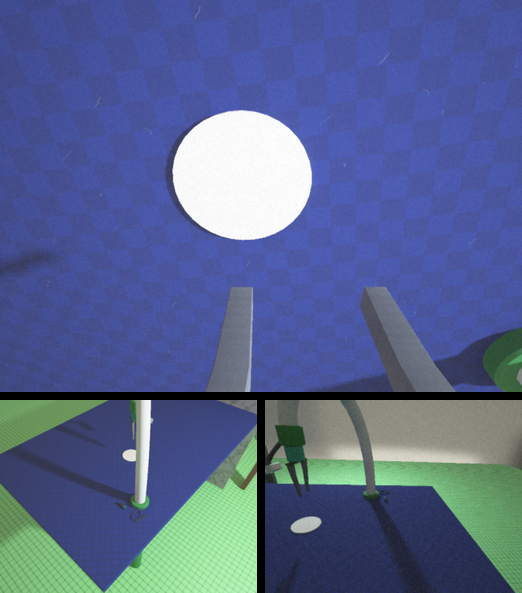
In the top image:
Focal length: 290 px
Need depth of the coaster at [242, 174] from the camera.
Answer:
21.2 cm
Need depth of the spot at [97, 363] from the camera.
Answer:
32.0 cm
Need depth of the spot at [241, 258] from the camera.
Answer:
25.2 cm
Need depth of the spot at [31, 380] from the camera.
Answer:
33.7 cm
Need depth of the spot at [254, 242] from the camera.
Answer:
24.4 cm
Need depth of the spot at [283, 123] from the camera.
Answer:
19.9 cm
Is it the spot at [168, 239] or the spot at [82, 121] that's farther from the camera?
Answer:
the spot at [168, 239]
